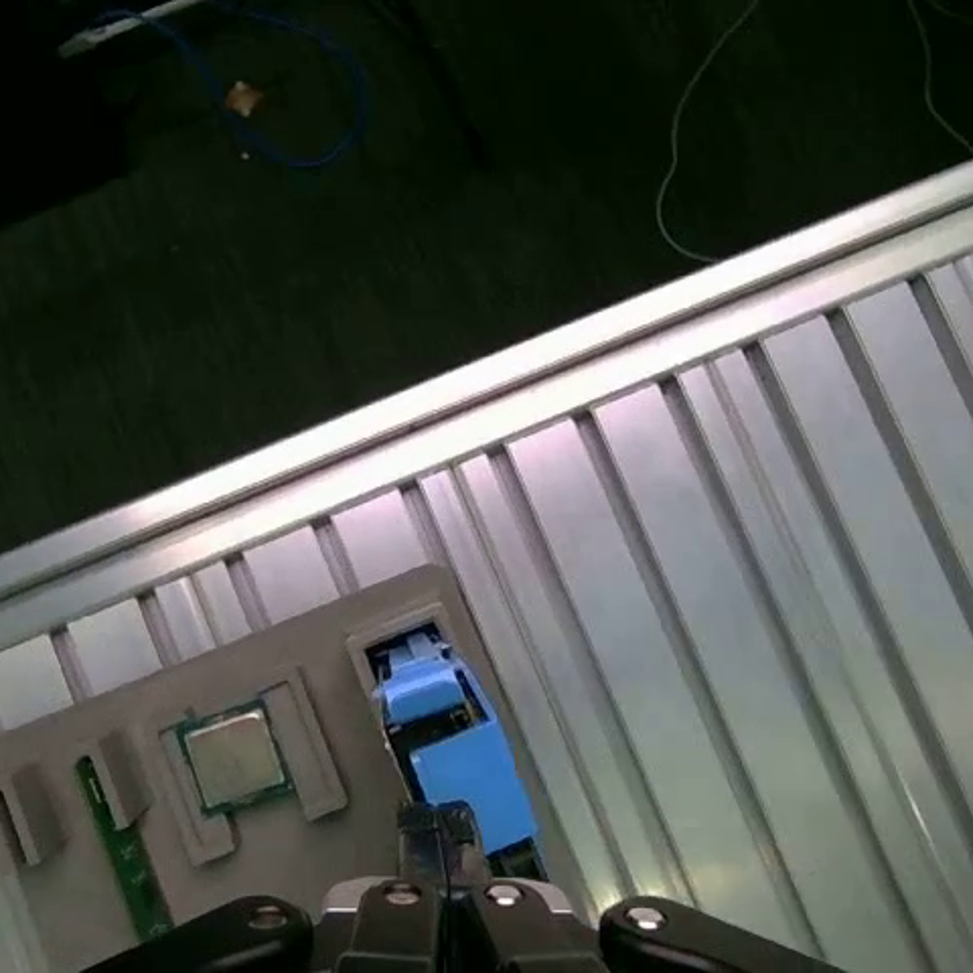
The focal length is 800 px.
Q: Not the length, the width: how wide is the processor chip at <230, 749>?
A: 0.033 m.
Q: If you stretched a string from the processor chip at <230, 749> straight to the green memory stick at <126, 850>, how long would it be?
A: 0.053 m.
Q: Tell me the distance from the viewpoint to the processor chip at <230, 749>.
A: 0.308 m.
